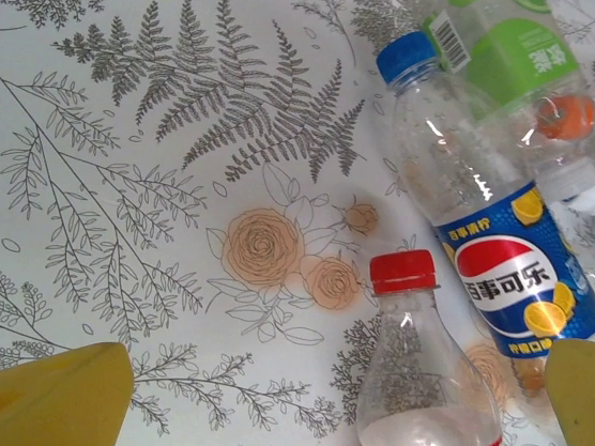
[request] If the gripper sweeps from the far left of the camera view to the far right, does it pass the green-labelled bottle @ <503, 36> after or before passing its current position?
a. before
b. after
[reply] b.
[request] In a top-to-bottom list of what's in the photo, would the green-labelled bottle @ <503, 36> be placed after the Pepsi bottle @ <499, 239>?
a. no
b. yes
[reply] a.
